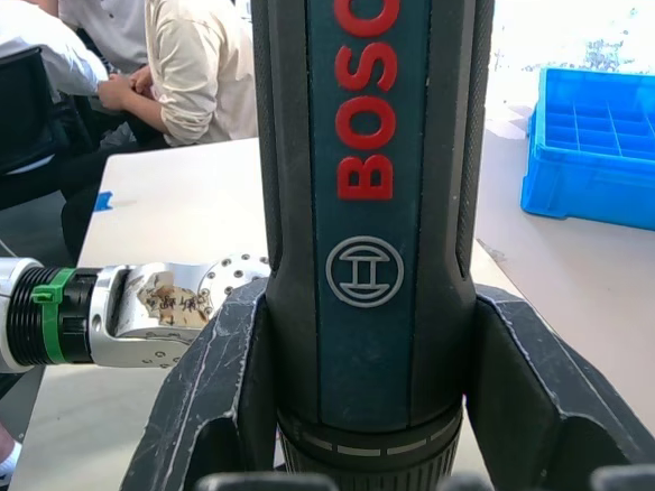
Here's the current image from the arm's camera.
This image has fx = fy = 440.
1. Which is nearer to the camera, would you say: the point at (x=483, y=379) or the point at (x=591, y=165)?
The point at (x=483, y=379).
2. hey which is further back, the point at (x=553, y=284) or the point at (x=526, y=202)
The point at (x=526, y=202).
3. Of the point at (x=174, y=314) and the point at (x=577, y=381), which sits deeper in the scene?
The point at (x=174, y=314).
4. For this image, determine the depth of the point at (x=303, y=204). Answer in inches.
About 2.6 inches.
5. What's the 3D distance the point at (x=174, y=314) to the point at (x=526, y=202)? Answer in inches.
About 15.0 inches.
